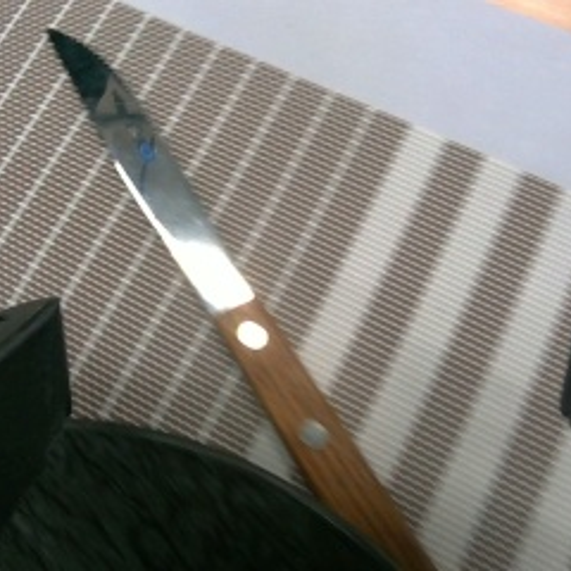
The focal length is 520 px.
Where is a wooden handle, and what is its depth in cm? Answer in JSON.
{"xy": [346, 484], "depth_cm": 12.1}
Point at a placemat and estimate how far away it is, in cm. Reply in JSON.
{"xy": [422, 255], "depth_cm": 13.8}
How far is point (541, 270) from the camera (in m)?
0.135
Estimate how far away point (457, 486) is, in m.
0.124
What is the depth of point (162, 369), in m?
0.134
